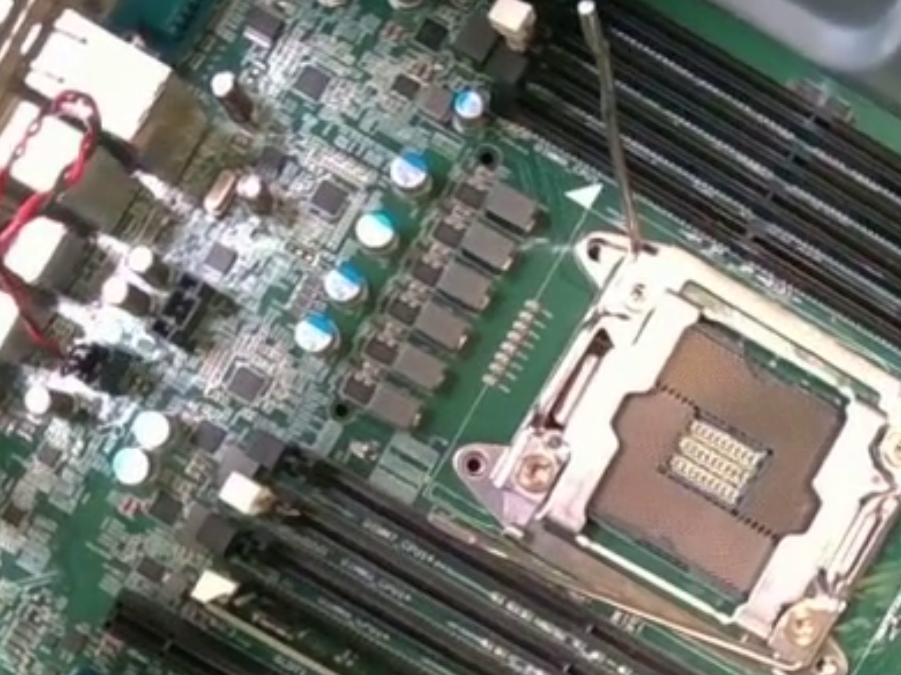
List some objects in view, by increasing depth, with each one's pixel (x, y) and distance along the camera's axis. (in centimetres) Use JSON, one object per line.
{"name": "blue-topped capacitor", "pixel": [317, 334], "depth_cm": 19.9}
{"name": "blue-topped capacitor", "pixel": [375, 232], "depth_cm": 19.9}
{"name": "blue-topped capacitor", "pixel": [345, 285], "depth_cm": 19.9}
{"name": "blue-topped capacitor", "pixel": [410, 176], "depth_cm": 19.9}
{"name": "blue-topped capacitor", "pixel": [470, 105], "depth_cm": 20.0}

